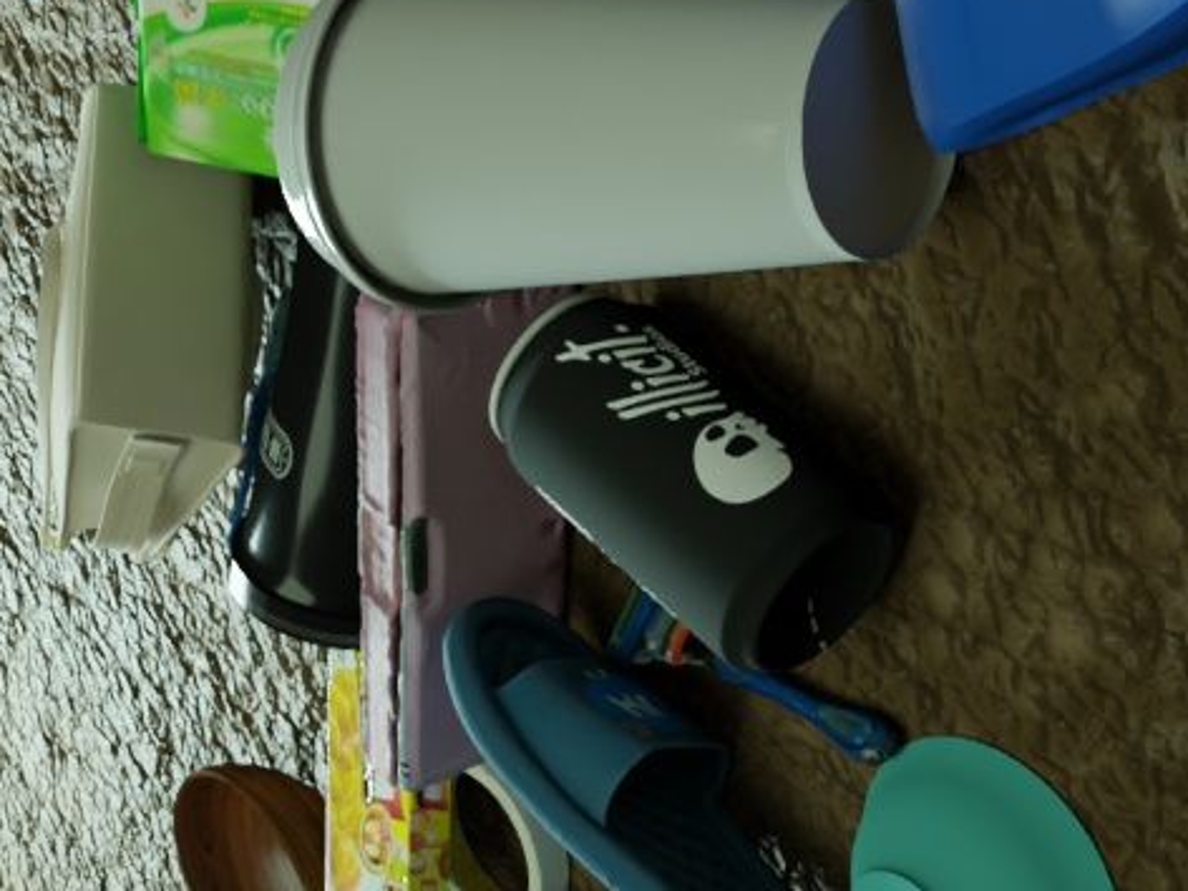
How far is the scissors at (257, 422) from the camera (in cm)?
107.9
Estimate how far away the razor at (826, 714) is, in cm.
89.9
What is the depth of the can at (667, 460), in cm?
83.8
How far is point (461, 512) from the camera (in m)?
0.938
